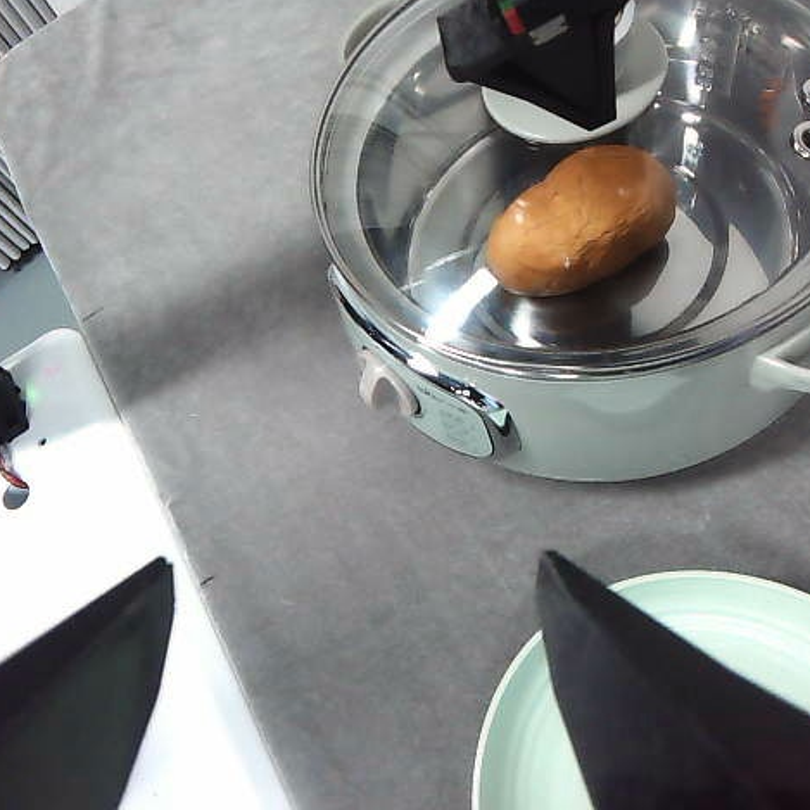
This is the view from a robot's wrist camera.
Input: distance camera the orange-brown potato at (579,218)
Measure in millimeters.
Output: 360
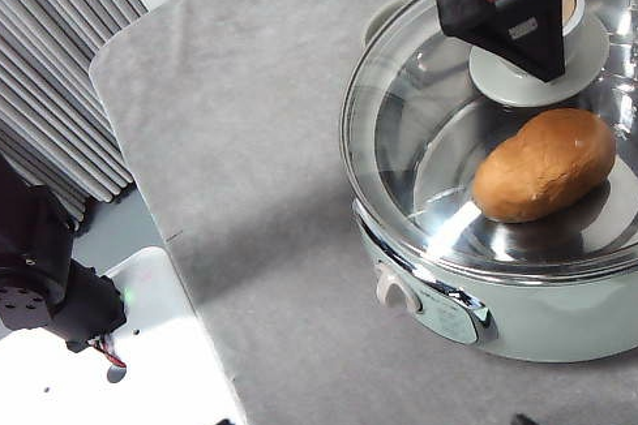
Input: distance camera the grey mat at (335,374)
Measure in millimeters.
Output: 449
